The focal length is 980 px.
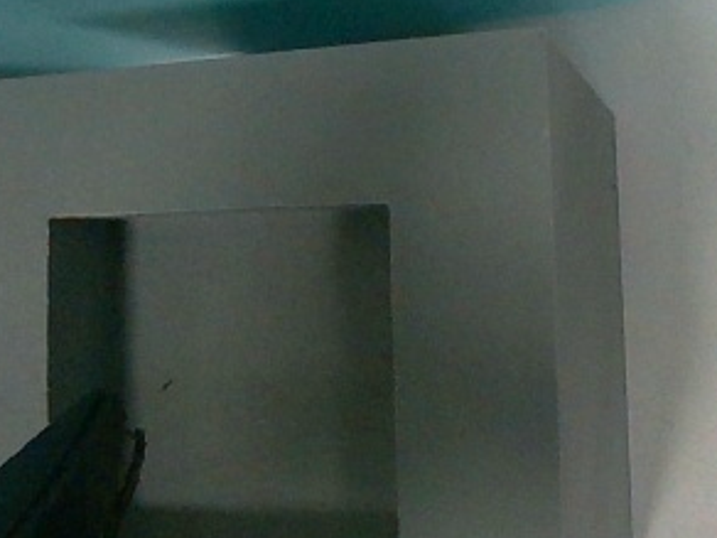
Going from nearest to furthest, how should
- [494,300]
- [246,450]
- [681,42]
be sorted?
[494,300]
[246,450]
[681,42]

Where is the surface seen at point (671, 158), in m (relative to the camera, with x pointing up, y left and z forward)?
(0.022, -0.062, 0.190)

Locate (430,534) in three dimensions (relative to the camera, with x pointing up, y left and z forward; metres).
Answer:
(-0.031, -0.009, 0.118)

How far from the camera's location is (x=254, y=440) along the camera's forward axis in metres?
0.139

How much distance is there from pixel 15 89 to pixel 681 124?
0.405ft

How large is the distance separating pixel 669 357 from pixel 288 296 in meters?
0.090

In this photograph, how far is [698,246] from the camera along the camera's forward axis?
189 millimetres

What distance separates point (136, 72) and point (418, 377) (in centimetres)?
5.6

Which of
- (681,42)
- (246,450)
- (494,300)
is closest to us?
(494,300)

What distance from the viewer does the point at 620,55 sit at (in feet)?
0.634

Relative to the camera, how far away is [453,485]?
0.117m

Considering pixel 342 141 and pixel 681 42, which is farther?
pixel 681 42

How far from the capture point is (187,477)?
142 millimetres

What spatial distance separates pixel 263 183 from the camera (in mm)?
125

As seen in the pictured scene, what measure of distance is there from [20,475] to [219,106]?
0.057 m

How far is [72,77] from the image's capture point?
0.135 m

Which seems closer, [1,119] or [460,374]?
[460,374]

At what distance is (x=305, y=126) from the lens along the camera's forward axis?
4.85 inches

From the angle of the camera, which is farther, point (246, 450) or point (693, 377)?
point (693, 377)

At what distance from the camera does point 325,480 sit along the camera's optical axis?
135mm

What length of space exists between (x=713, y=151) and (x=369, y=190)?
0.317ft

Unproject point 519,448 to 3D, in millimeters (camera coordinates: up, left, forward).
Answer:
(-21, -19, 115)
